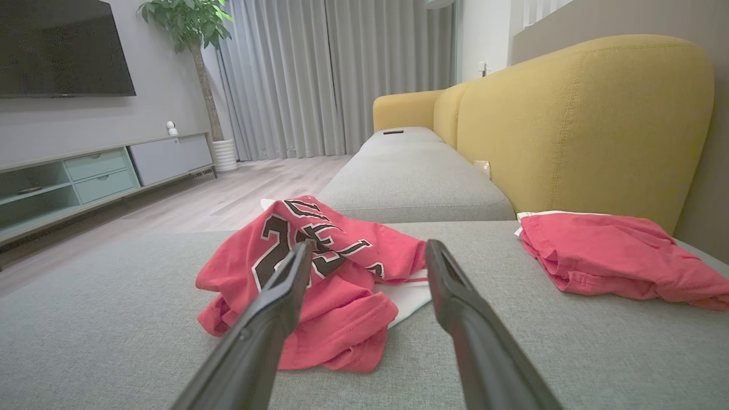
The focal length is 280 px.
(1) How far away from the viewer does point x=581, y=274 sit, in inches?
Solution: about 11.0 in
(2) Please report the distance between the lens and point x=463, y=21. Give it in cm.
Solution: about 270.5 cm
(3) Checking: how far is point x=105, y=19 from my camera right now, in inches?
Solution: about 81.9 in
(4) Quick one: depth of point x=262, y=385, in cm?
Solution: about 6.6 cm
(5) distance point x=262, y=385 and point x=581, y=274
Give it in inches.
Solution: about 12.8 in
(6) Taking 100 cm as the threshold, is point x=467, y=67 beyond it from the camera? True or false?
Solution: true
